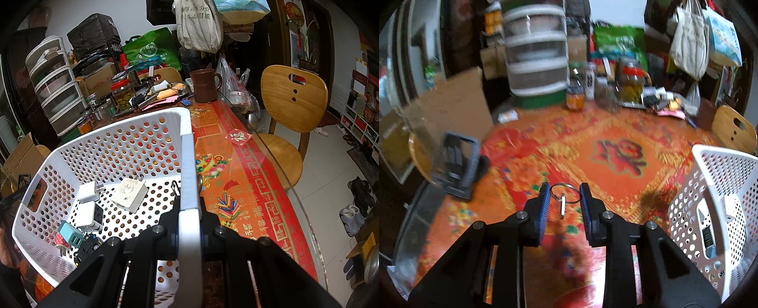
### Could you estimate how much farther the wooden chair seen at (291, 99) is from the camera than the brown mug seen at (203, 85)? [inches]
5.4

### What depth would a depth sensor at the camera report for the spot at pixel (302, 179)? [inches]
35.5

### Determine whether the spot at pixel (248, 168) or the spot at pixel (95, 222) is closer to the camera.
spot at pixel (95, 222)

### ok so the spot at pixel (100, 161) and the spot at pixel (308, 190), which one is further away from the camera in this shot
spot at pixel (308, 190)

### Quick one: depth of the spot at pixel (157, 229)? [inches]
3.2

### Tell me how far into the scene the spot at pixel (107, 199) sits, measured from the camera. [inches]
9.6

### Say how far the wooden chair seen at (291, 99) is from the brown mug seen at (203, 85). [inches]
21.0

